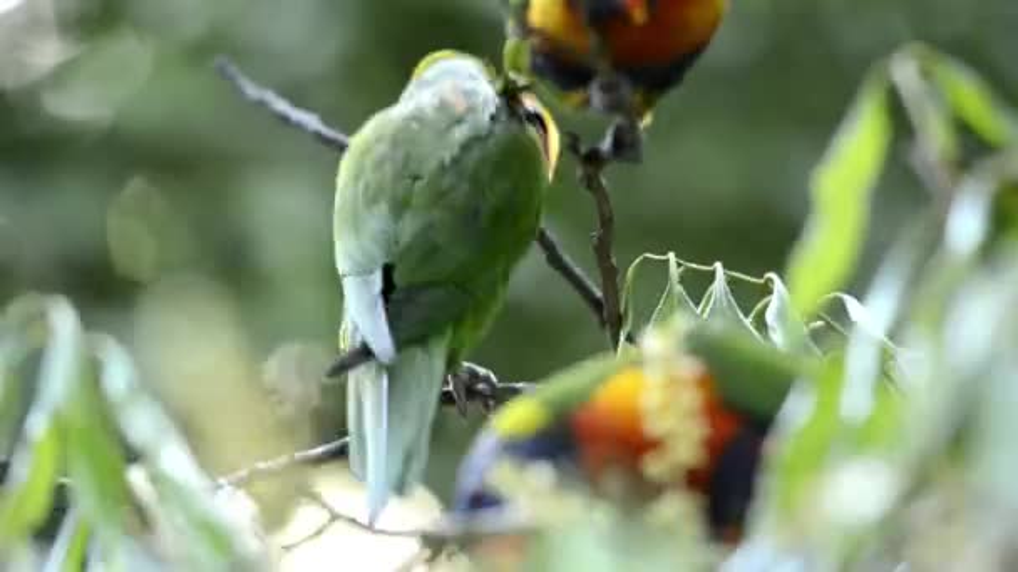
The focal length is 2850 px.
Can you tell how much farther the camera is from the tree branch seen at 342,144 than from the bird with orange chest seen at 627,439? ~1.8 feet
The green parrot seen at 431,248 is how far from the camera? ~5.5 feet
What depth does the camera see the spot at pixel 501,159 at? ~5.5 feet
In this picture, how far from the camera is the spot at pixel 385,243? ~5.4 feet
Determine whether the spot at pixel 442,263 or the spot at pixel 712,467 is closer to the camera. the spot at pixel 712,467
Please estimate how far the spot at pixel 442,263 lies from the tree branch seen at 342,144. ~0.5 feet
If you stretched a string from the green parrot seen at 431,248 straight to the bird with orange chest seen at 627,439, how long would it be? ~1.5 feet
